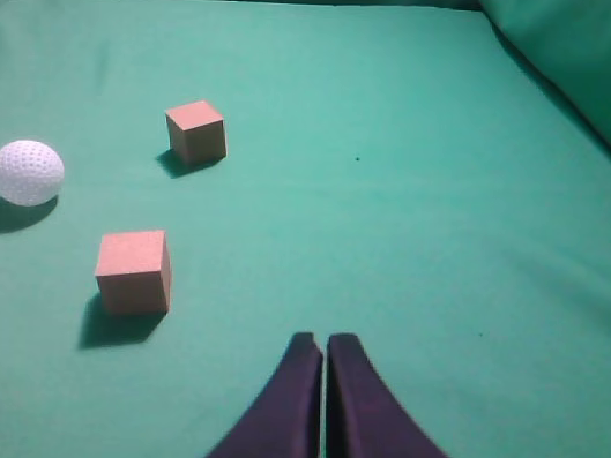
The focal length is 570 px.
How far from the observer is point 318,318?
28.7 cm

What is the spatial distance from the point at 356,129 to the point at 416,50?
15.4cm

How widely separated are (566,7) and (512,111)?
0.097m

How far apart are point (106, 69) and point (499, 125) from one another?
0.323 metres

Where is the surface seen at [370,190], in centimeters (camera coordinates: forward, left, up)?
(36.8, -4.2, 2.5)

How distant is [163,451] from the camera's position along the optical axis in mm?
233

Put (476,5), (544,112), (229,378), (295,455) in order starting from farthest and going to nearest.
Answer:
(476,5), (544,112), (229,378), (295,455)

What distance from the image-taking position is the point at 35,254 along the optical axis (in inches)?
12.40

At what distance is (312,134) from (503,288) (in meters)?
0.182

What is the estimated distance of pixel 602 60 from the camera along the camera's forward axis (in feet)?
1.329

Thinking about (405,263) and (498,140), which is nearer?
(405,263)

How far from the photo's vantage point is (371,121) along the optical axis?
0.431 meters

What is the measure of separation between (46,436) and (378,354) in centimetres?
14.4

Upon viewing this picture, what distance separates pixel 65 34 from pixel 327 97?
0.259m

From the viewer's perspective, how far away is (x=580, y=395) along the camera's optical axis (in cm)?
25.8

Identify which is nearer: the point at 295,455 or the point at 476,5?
the point at 295,455

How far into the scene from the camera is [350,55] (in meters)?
0.514

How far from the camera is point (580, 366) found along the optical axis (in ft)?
0.883

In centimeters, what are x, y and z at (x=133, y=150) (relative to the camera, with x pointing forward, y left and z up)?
(39.2, 11.8, 5.4)

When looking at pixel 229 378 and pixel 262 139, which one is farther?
pixel 262 139

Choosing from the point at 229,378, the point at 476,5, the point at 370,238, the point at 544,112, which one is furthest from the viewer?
the point at 476,5

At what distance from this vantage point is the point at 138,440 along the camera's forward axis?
236mm

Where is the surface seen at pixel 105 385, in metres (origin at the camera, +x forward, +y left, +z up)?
(0.255, 0.087, -0.068)
